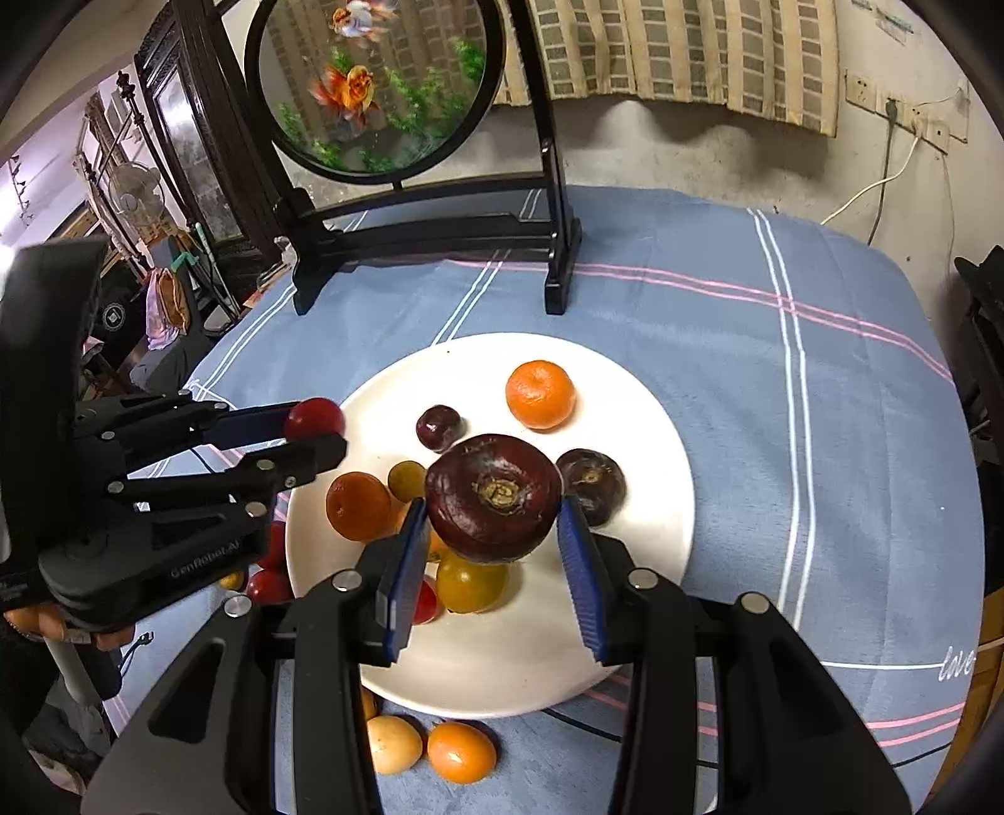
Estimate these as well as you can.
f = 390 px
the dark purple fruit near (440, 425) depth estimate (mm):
257
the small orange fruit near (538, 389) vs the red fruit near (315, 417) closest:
red fruit
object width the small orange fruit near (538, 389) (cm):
4.5
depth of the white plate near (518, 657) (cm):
17.5
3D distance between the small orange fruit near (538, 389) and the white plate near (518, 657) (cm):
16.0
